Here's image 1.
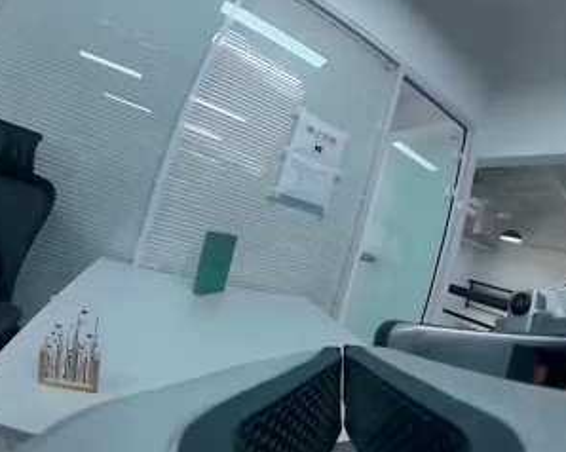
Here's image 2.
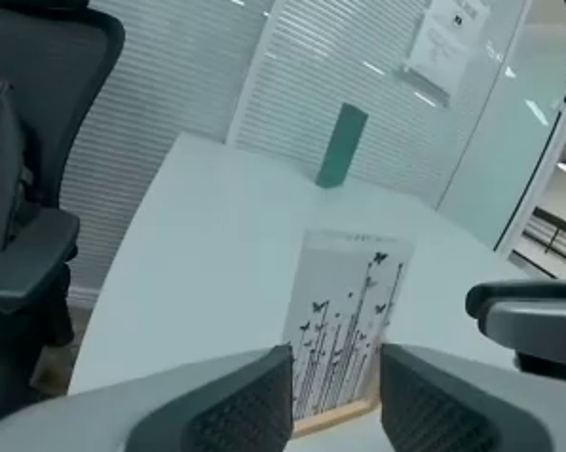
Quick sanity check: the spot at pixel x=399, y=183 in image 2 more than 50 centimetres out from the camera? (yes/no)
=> Yes.
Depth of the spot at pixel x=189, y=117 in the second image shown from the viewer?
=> 88.4 centimetres.
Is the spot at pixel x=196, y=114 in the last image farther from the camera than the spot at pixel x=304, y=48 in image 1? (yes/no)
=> No.
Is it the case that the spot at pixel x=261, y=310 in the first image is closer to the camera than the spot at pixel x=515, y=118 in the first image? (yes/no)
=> Yes.
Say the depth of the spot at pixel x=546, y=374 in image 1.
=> 10.1 centimetres.
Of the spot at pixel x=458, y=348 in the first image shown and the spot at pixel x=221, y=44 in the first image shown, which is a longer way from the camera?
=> The spot at pixel x=221, y=44 in the first image shown.
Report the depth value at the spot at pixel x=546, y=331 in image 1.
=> 12.8 centimetres.
